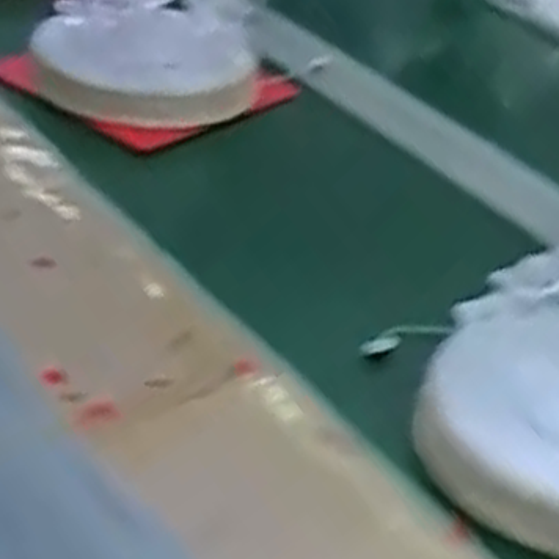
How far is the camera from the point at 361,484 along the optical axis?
0.671 metres

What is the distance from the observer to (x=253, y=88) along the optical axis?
117.0 centimetres

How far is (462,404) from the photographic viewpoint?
72.7cm

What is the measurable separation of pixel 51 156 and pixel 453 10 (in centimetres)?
73.3

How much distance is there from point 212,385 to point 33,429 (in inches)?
4.80

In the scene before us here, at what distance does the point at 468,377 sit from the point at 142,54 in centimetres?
51.4

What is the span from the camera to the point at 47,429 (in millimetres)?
706

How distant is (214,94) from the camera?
1.147 m

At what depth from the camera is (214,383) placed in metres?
0.768

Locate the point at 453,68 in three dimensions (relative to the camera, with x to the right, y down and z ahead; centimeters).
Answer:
(24.8, -30.1, 163.6)

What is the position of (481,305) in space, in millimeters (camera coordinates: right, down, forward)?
(127, 16, 719)

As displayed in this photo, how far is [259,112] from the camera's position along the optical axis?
1174mm

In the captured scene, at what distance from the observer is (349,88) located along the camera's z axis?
126.2cm

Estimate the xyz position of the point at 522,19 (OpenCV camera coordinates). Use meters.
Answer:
(0.326, -0.349, 1.535)

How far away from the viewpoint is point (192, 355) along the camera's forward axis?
2.679 feet
